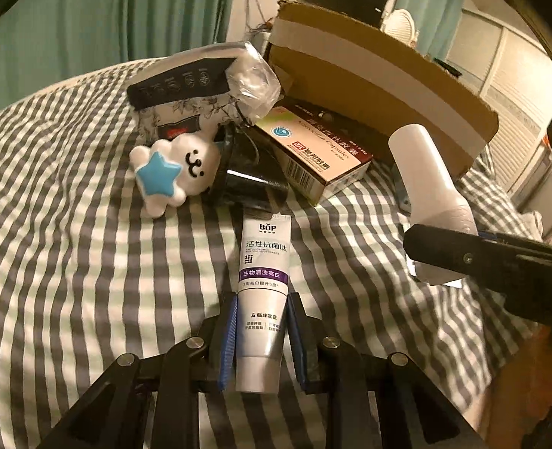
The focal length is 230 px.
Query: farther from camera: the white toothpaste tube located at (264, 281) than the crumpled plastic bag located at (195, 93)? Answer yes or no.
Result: no
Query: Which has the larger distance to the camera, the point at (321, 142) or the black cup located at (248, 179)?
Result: point at (321, 142)
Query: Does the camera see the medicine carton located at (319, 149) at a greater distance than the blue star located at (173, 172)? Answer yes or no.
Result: yes
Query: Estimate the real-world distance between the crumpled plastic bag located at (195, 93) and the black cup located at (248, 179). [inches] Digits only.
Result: 3.3
